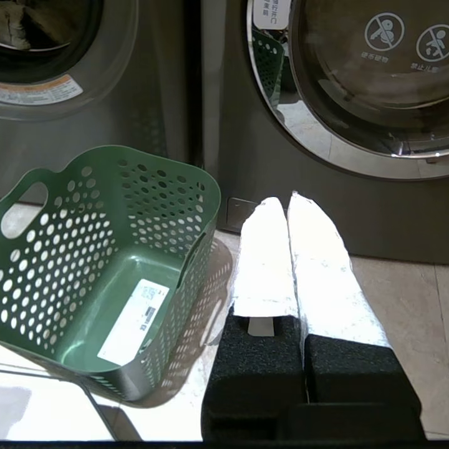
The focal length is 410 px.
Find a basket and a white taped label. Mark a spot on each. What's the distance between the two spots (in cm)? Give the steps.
Basket: pixel (83, 290), depth ~ 85.2 cm
White taped label: pixel (138, 313), depth ~ 88.9 cm
Offset across the image ~ 12.1 cm
Depth offset = 88.9 - 85.2 = 3.7 cm
Distance = sqrt(offset across the image**2 + depth offset**2) = sqrt(12.1**2 + 3.7**2) = 12.7 cm
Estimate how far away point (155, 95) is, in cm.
74.2
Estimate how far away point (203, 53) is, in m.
0.65
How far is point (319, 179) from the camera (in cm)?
81.4
